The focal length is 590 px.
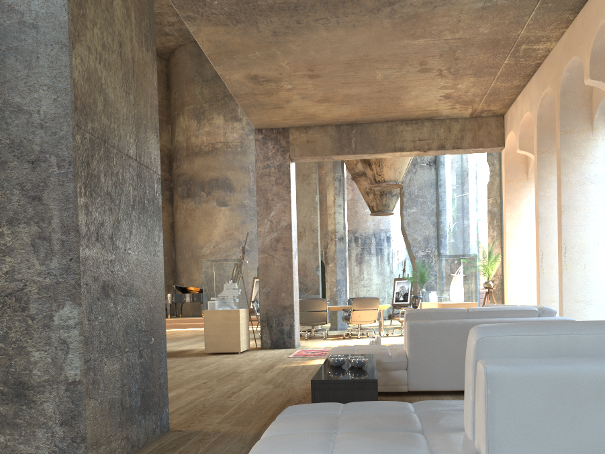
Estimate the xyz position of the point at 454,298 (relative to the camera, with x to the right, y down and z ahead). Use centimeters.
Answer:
(779, 362, 2979)

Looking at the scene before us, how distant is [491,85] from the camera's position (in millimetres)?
8860

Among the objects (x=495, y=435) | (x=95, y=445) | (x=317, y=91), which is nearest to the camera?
(x=495, y=435)

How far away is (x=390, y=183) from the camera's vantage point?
14751 millimetres

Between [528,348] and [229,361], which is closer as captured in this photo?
[528,348]

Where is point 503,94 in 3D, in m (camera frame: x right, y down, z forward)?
(3.04, -1.97, 9.24)

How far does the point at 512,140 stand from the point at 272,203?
4.17 metres

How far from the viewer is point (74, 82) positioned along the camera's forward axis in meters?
2.83

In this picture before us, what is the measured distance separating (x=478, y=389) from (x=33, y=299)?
2.06m

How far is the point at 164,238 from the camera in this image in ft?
85.1

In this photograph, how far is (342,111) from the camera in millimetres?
9843

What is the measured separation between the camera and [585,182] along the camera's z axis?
7202mm

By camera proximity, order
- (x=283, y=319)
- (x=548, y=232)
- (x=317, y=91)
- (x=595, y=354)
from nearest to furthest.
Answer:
(x=595, y=354)
(x=548, y=232)
(x=317, y=91)
(x=283, y=319)

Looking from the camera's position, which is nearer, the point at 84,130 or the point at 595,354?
the point at 595,354

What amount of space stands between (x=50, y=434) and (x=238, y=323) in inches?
268

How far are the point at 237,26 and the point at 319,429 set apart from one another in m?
5.80

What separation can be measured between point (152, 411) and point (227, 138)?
22.0 meters

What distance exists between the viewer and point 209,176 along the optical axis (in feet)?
81.1

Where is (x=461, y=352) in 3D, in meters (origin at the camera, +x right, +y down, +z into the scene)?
(1.30, 1.01, 4.70)

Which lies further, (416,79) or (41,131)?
(416,79)

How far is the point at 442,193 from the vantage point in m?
26.5

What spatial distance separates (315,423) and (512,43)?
21.9 ft

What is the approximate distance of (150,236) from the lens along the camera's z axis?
11.8 ft
